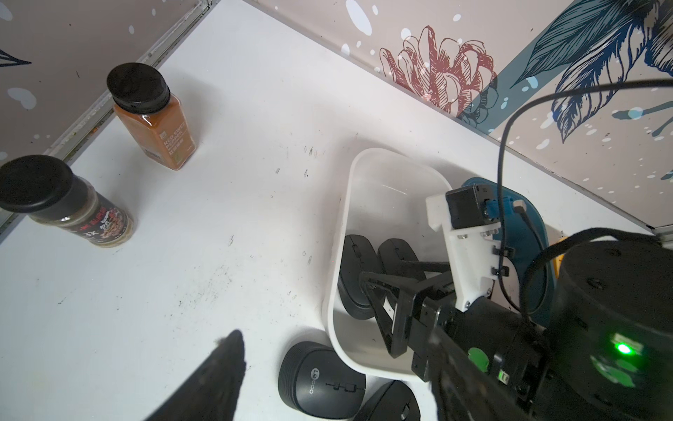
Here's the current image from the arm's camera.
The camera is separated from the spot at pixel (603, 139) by 49.2 centimetres.
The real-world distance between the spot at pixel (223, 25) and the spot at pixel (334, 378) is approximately 50.5 centimetres.
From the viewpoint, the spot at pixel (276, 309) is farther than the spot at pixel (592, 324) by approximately 16.9 centimetres.
